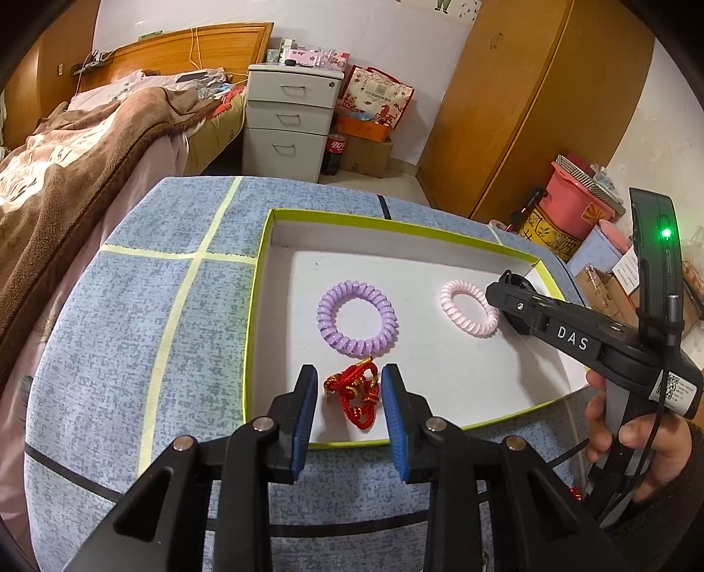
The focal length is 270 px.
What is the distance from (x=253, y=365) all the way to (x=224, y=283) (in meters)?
0.064

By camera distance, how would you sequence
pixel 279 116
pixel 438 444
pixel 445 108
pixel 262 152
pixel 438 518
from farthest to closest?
1. pixel 445 108
2. pixel 262 152
3. pixel 279 116
4. pixel 438 444
5. pixel 438 518

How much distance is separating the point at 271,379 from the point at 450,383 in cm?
11.0

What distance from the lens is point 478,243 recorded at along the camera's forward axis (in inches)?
8.68

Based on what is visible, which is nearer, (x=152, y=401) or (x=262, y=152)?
(x=152, y=401)

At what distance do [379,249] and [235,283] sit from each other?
4.45 inches

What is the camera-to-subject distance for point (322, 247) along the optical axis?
0.203m

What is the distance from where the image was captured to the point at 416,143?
4.742 feet

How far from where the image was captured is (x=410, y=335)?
0.175m

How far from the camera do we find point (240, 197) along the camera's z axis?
226 mm

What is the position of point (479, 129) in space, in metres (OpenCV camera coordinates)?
(0.555, -0.733, 0.868)

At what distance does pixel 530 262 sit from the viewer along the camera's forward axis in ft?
0.788

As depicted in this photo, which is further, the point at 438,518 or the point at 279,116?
the point at 279,116

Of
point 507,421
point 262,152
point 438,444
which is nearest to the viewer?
point 438,444

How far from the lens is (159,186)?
212 mm

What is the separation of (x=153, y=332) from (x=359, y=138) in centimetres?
142.2

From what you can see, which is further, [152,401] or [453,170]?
[453,170]

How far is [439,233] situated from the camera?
0.209m

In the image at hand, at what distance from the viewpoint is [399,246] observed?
0.697 feet

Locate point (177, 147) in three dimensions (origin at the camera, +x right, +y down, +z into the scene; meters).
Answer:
(-0.456, -0.416, 0.529)

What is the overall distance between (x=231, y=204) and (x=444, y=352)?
0.213 meters

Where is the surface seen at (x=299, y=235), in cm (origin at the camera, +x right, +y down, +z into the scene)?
(-3.5, -5.0, 19.3)

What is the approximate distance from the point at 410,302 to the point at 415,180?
165.1cm
